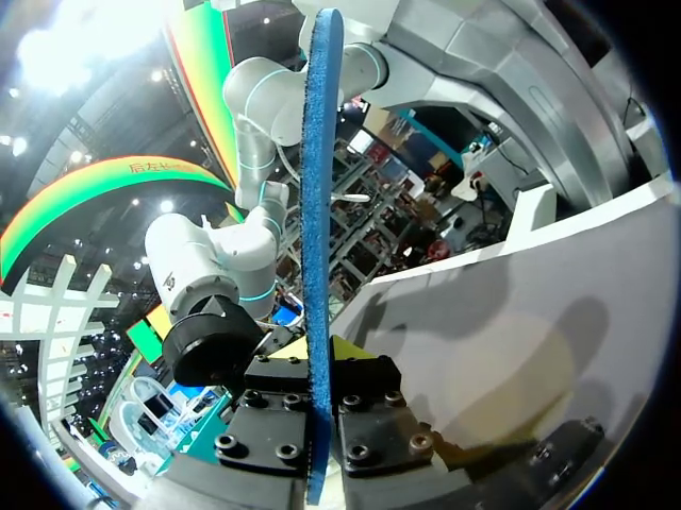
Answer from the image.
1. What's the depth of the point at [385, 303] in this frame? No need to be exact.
About 58 centimetres.
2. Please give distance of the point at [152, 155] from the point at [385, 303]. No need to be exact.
Around 532 centimetres.
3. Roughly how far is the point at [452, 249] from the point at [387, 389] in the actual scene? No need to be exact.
Close to 242 centimetres.
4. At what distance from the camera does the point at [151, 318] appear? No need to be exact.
It's roughly 506 centimetres from the lens.
